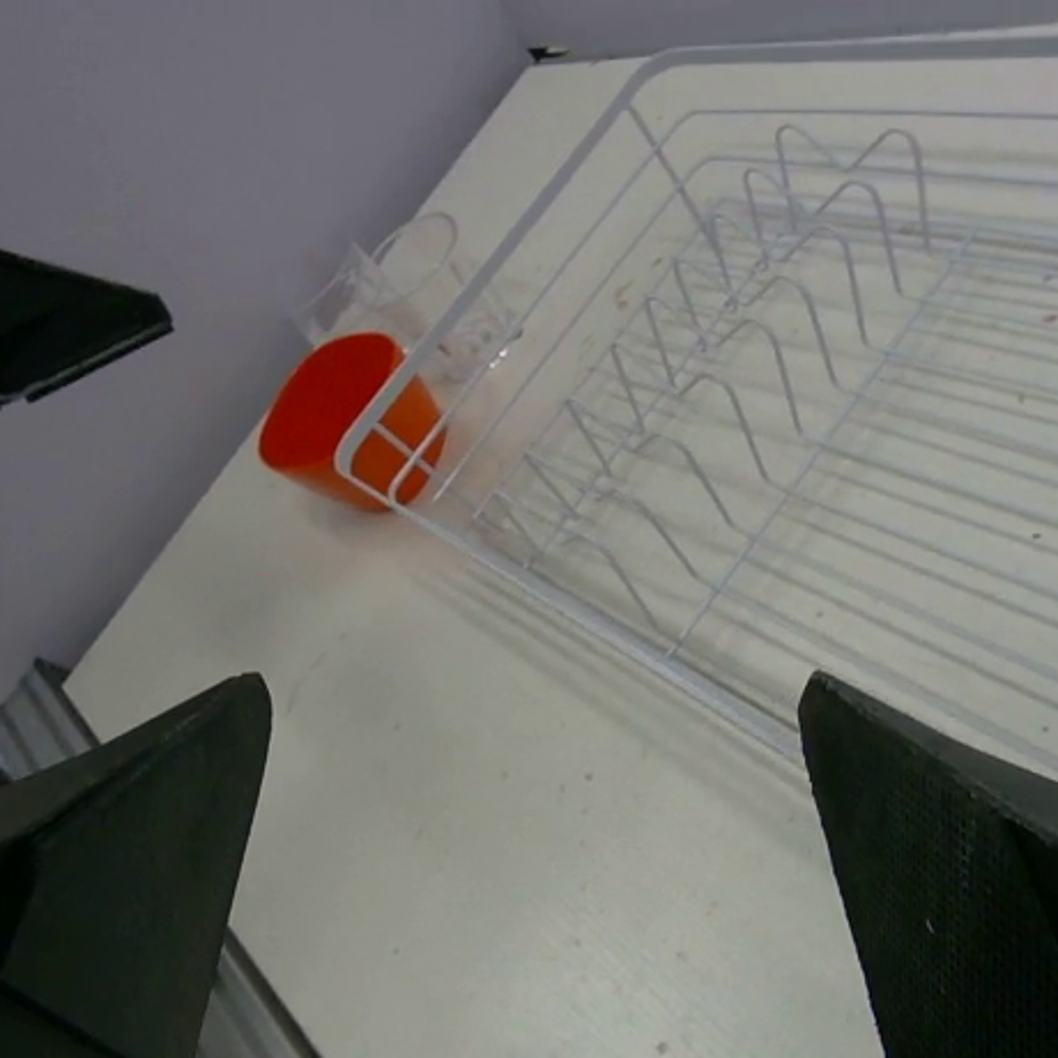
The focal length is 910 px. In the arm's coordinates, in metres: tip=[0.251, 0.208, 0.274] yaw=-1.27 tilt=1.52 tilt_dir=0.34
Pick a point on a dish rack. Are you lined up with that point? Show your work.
Dish rack: at (872, 392)
Where the gripper would land if it went straight down: (899, 973)
Offset right in the image ≈ 0.051 m (measured in the arm's xy plane; from this camera angle, the point appears left of the landing spot)
Offset up in the image ≈ 0.268 m
Image right, in the arm's axes = (cos(yaw), sin(yaw)) = (cos(-1.27), sin(-1.27)) = (0.296, -0.955)
Image up, in the arm's axes = (-sin(yaw), cos(yaw)) = (0.955, 0.296)
Move = offset right × image right + offset up × image up = 0.051 × (0.296, -0.955) + 0.268 × (0.955, 0.296) = (0.271, 0.031) m
Target = tip + move = (0.251, 0.208) + (0.271, 0.031) = (0.522, 0.239) m
Distance to move = √(0.271² + 0.031²) = 0.273 m
Lined up (within 0.02 m)? 0.273 ≥ 0.02, so no
